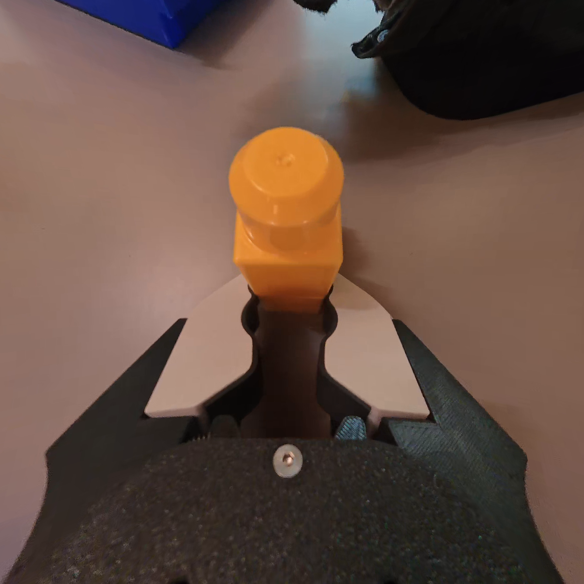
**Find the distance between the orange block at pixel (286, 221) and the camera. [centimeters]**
5.5 centimeters.

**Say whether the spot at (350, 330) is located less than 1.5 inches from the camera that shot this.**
No.

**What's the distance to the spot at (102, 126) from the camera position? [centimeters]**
18.7 centimeters.

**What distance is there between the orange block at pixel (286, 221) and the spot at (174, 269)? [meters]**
0.125 meters.

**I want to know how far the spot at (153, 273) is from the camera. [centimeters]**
15.5 centimeters.

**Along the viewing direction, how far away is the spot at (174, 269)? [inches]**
6.1 inches.

